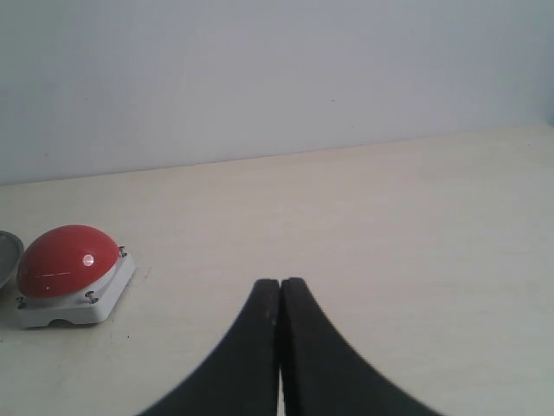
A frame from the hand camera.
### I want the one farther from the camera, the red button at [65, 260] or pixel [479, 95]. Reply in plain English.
Comparing the red button at [65, 260] with pixel [479, 95], the object at greater depth is pixel [479, 95].

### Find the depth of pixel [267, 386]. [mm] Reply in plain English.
Looking through the camera, pixel [267, 386] is about 69 mm away.

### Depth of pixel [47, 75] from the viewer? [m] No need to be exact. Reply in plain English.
Relative to the camera, pixel [47, 75] sits at a depth of 0.60 m.

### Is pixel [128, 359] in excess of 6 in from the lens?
yes

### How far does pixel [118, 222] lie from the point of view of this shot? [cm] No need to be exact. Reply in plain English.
Pixel [118, 222] appears at a camera distance of 55 cm.

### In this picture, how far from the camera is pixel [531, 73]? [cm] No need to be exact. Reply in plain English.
The distance from the camera to pixel [531, 73] is 61 cm.

